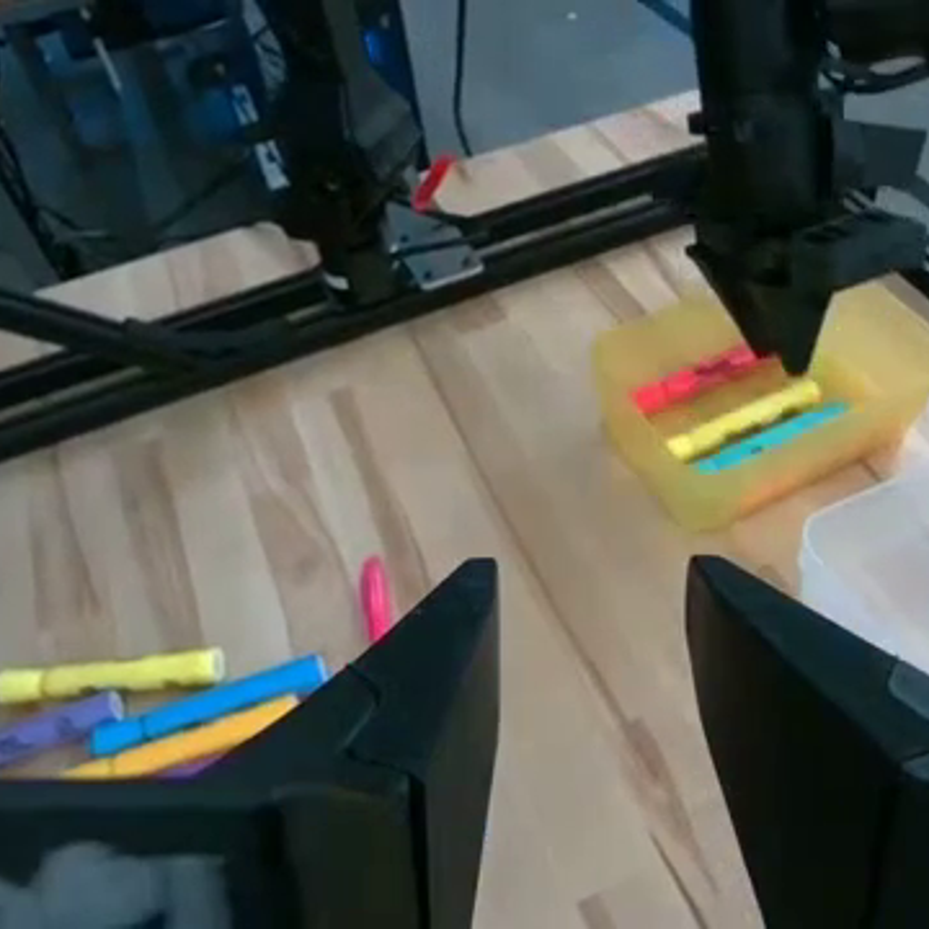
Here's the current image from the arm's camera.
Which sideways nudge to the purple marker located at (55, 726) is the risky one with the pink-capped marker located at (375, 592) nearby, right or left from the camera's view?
right
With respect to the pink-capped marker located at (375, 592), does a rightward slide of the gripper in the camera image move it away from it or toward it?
away from it
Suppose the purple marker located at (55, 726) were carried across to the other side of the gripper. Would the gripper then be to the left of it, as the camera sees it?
yes
